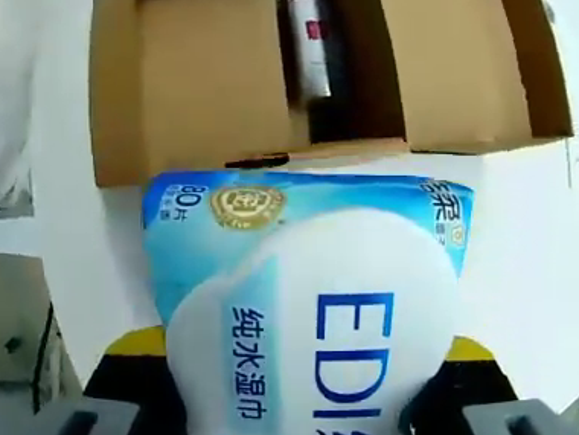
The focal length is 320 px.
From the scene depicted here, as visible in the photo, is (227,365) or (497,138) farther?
(497,138)

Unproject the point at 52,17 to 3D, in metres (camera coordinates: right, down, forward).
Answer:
(-0.212, -0.170, 0.184)

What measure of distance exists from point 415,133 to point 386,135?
20mm

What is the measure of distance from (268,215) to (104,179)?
3.73 inches

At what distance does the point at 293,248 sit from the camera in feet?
0.220

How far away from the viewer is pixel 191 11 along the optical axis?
7.95 inches

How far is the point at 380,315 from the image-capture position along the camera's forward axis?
6.5cm

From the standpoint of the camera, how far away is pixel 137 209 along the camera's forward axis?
0.709ft

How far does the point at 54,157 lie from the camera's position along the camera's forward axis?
19.9 cm

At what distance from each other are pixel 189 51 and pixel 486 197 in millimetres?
290

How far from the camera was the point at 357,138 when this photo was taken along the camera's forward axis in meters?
0.201

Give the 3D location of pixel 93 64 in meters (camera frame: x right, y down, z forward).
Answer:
(-0.096, -0.072, 0.122)

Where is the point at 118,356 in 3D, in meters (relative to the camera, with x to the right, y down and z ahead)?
(-0.049, 0.041, 0.077)

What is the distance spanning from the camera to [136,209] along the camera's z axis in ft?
0.708

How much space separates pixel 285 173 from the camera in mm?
93

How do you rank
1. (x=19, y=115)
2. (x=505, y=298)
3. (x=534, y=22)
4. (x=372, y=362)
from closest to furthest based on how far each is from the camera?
(x=372, y=362), (x=534, y=22), (x=19, y=115), (x=505, y=298)

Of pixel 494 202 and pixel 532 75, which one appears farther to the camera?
pixel 494 202

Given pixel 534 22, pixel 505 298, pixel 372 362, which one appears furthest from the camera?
pixel 505 298

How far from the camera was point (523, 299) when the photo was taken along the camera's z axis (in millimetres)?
293

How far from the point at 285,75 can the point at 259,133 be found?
4.8 centimetres

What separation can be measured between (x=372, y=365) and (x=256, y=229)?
4.1 cm

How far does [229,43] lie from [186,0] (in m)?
0.055

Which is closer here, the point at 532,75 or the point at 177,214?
the point at 177,214
